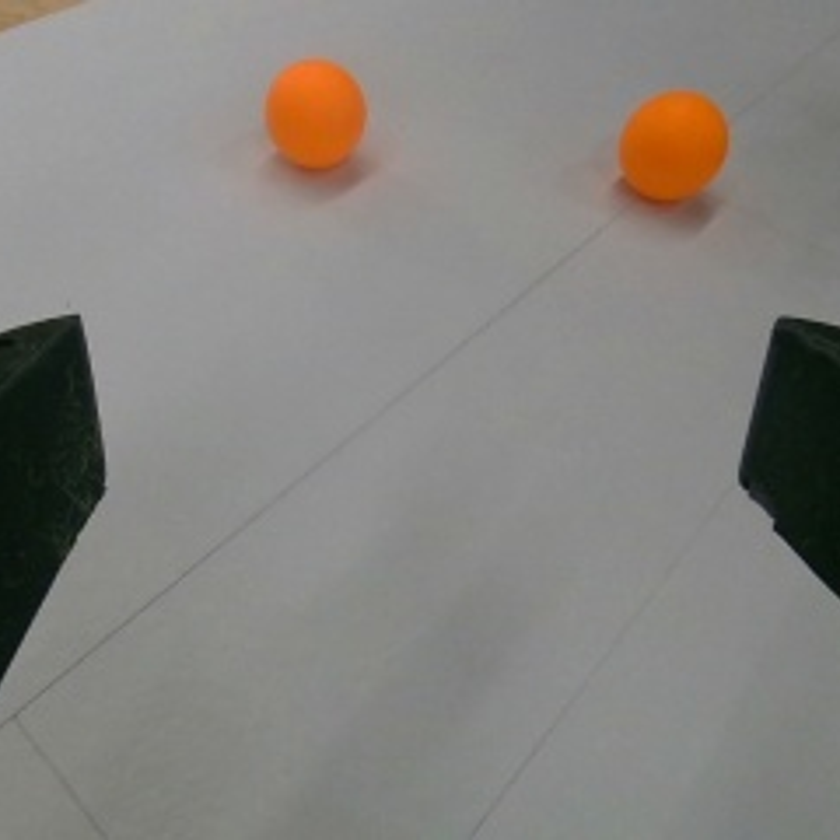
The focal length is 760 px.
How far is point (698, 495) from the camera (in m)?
0.219
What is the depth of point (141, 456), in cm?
21.8
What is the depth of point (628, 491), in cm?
21.9
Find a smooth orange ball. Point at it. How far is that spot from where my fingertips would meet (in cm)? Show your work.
Where the fingertips would meet: pixel (407, 387), depth ≈ 10.8 cm
Smooth orange ball: pixel (316, 96), depth ≈ 28.5 cm
Ahead = object depth - fingertip depth = 28.5 - 10.8 = 17.7 cm
Right of the fingertips ≈ -2.6 cm
Down from the fingertips ≈ -11.7 cm
Straight-line distance = sqrt(ahead^2 + right^2 + down^2) = sqrt(17.7^2 + (-2.6)^2 + (-11.7)^2) = 21.4 cm
